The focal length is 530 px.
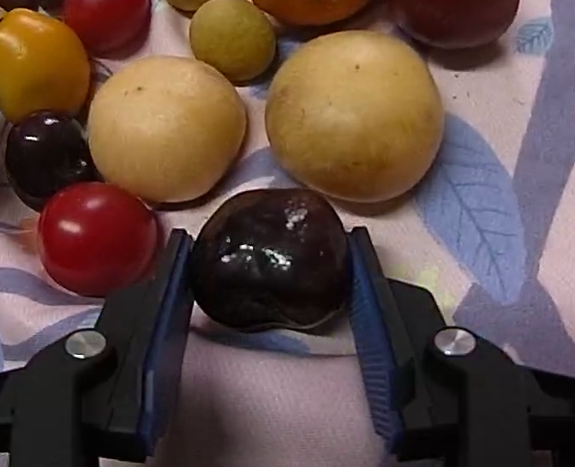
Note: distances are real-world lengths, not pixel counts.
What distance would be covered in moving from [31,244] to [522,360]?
0.452 feet

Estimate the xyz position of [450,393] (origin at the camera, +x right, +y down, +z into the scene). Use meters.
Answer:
(0.024, 0.025, 0.075)

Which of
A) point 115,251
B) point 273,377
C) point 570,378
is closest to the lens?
point 570,378

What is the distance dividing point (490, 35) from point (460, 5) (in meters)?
0.013

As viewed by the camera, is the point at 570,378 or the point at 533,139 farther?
the point at 533,139

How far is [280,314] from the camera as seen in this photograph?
10.9cm

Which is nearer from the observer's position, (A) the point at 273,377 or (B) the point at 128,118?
(A) the point at 273,377

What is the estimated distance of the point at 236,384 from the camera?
108mm

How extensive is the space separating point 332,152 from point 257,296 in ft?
0.123

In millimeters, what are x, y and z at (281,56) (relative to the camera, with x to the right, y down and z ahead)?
(-2, -56, 160)

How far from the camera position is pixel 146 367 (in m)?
0.080

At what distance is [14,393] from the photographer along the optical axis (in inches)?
2.87

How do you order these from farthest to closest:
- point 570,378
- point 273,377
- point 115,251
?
point 115,251 > point 273,377 > point 570,378

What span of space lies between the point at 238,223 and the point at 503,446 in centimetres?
6.9

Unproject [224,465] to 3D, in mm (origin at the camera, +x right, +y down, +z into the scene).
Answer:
(-13, 51, 105)

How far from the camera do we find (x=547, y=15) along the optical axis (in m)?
0.143

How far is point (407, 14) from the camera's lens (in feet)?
0.433

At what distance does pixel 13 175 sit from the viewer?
0.461ft

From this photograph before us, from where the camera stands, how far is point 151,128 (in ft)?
0.423

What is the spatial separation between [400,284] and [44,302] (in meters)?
0.090

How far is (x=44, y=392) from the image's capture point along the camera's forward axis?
0.068 m

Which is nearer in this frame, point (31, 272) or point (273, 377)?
point (273, 377)

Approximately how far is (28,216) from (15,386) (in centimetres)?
9.5
